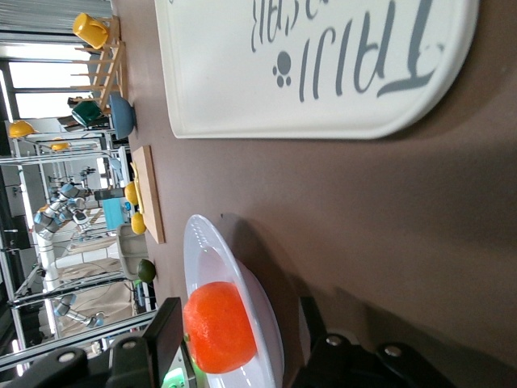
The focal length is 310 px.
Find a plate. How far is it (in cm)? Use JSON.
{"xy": [211, 262], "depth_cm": 31.2}
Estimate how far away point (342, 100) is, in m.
0.138
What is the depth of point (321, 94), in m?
0.149
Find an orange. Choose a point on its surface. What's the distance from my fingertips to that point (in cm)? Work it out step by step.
Where the fingertips would meet: pixel (239, 309), depth ≈ 16.4 cm
Orange: pixel (221, 341), depth ≈ 21.8 cm
Forward = object depth - fingertip depth = 21.8 - 16.4 = 5.4 cm
Right of the fingertips ≈ -1.6 cm
Down from the fingertips ≈ 4.3 cm
Straight-line distance = sqrt(forward^2 + right^2 + down^2) = sqrt(5.4^2 + (-1.6)^2 + 4.3^2) = 7.1 cm
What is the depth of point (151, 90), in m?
0.598
